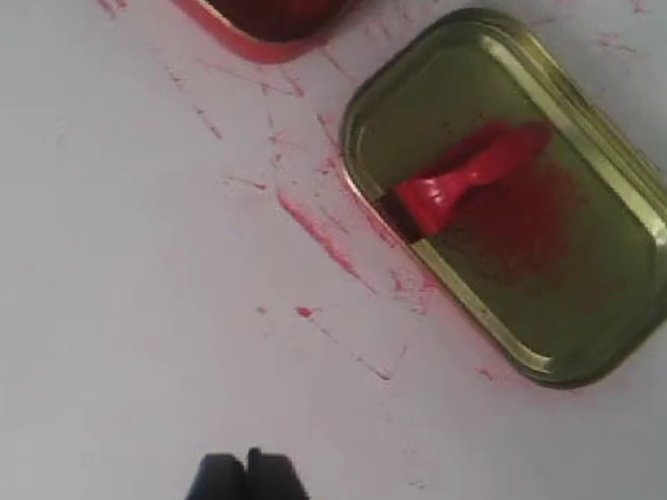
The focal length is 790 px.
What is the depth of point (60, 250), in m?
0.271
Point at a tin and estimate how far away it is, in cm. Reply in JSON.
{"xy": [576, 270], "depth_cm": 28.9}
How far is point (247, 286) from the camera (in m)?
0.277
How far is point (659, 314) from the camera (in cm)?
28.9
